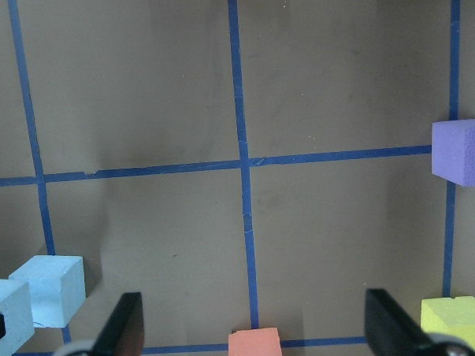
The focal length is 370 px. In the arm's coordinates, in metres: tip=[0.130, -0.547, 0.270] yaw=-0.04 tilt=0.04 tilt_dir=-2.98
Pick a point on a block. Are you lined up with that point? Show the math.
Block: pixel (55, 277)
Spot straight below the gripper: (243, 188)
Gap right in the picture ≈ -0.206 m
Gap up in the picture ≈ -0.086 m
Picture right, in the arm's axes = (cos(yaw), sin(yaw)) = (cos(-0.04), sin(-0.04)) = (0.999, -0.040)
Picture up, in the arm's axes = (-sin(yaw), cos(yaw)) = (0.040, 0.999)
Move = gap right × picture right + gap up × picture up = -0.206 × (0.999, -0.040) + (-0.086) × (0.040, 0.999) = (-0.209, -0.078) m
Goal = tip + move = (0.130, -0.547) + (-0.209, -0.078) = (-0.079, -0.625) m
Length of the move = √((-0.209)² + (-0.078)²) = 0.223 m
Lined up (within 0.02 m)? 0.223 ≥ 0.02, so no
